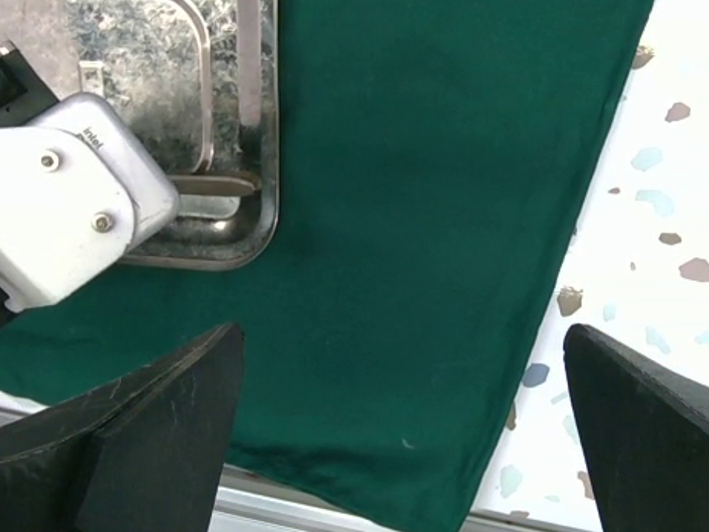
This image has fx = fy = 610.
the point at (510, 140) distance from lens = 10.6 inches.
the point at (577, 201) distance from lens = 10.7 inches.
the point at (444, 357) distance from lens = 12.0 inches.
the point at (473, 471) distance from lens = 12.3 inches.
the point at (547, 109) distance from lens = 10.4 inches.
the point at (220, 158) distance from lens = 11.7 inches.
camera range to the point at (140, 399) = 3.9 inches.
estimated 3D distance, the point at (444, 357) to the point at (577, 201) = 4.0 inches.
